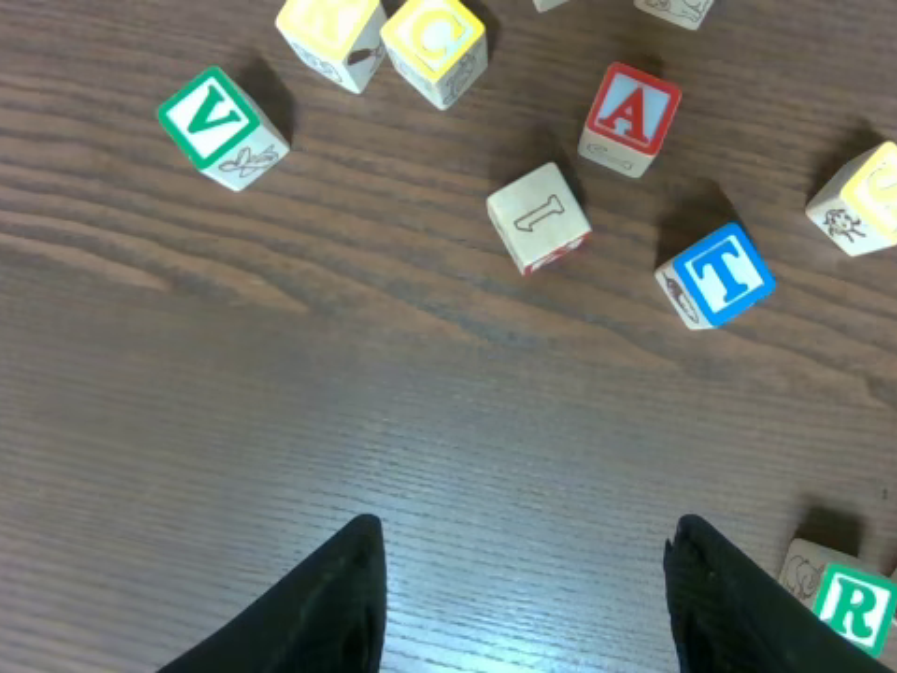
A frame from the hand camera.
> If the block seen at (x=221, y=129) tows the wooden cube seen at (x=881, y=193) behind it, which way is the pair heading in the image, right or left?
Left
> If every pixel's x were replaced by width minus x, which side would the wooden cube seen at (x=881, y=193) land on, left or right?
Left
